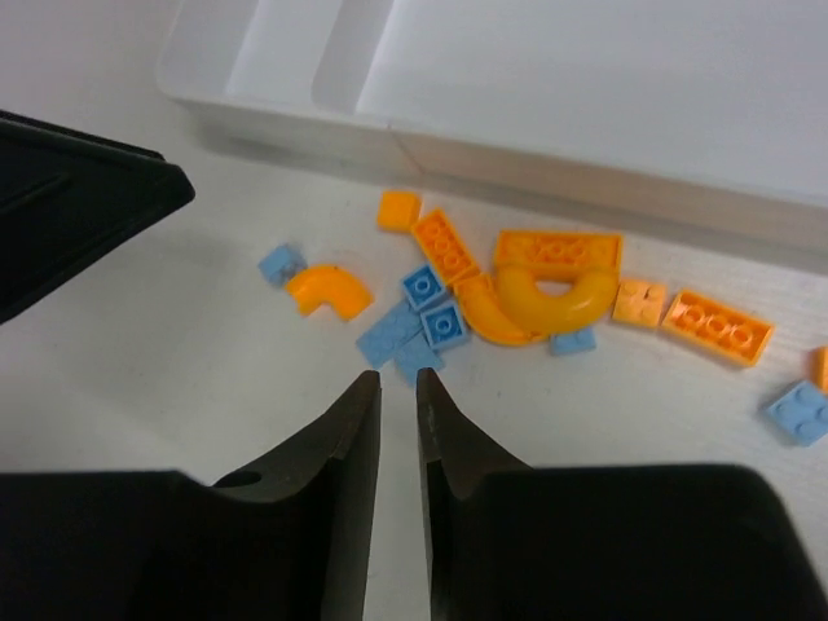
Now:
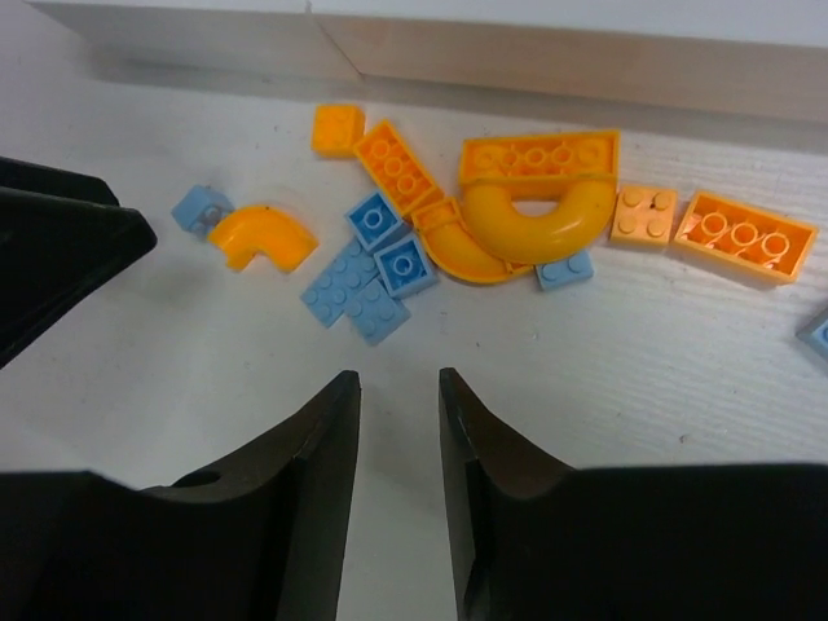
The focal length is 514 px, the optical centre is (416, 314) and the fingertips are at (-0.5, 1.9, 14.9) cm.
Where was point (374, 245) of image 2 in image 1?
[421, 306]
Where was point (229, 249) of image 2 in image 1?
[300, 297]
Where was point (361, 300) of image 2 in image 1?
[406, 350]
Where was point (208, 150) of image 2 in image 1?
[292, 217]
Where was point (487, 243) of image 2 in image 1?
[512, 314]
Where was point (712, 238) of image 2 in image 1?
[692, 326]
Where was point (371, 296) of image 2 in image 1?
[414, 347]
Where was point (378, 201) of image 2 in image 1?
[427, 271]
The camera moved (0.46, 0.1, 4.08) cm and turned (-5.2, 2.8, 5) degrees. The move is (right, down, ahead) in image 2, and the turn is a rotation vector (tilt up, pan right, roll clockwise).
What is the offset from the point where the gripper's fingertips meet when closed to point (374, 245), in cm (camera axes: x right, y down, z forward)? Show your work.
Same point in image 1: (421, 306)
Lens distortion: small
With the camera's turn undone = (421, 306) rotated by (5.2, -2.8, -5) degrees = (393, 260)
Shift in x = 393 - 374 = 19 px
Pixels from centre = 393 - 416 = -23 px
Depth = (focal length * move right - pixels from centre * move ahead) / shift = (514 * 0.46 - (-23) * 4.08) / 19 = (236.44 - (-93.84)) / 19 = 330.28 / 19 = 17.4 cm
Right of the camera = (x - centre x) * depth / focal length = (374 - 416) * 17.4 / 514 = -1.4 cm
Down from the camera = (y - centre y) * depth / focal length = (245 - 314) * 17.4 / 514 = -2.3 cm
Offset = (right, down, depth) - fingertips = (-1.4, -2.3, 17.4) - (-0.5, 1.9, 14.9) = (-0.9, -4.2, 2.5) cm
Between the fingers? no
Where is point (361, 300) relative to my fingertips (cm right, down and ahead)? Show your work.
Same point in image 1: (406, 350)
Lens distortion: small
With the camera's turn undone = (406, 350) rotated by (5.2, -2.8, -5) degrees = (382, 305)
Shift in x = 382 - 361 = 21 px
Pixels from centre = 382 - 416 = -34 px
Depth = (focal length * move right - pixels from centre * move ahead) / shift = (514 * 0.46 - (-34) * 4.08) / 21 = (236.44 - (-138.72)) / 21 = 375.16 / 21 = 17.9 cm
Right of the camera = (x - centre x) * depth / focal length = (361 - 416) * 17.9 / 514 = -1.9 cm
Down from the camera = (y - centre y) * depth / focal length = (300 - 314) * 17.9 / 514 = -0.5 cm
Offset = (right, down, depth) - fingertips = (-1.9, -0.5, 17.9) - (-0.5, 1.9, 14.9) = (-1.4, -2.4, 3.0) cm
Between the fingers? no
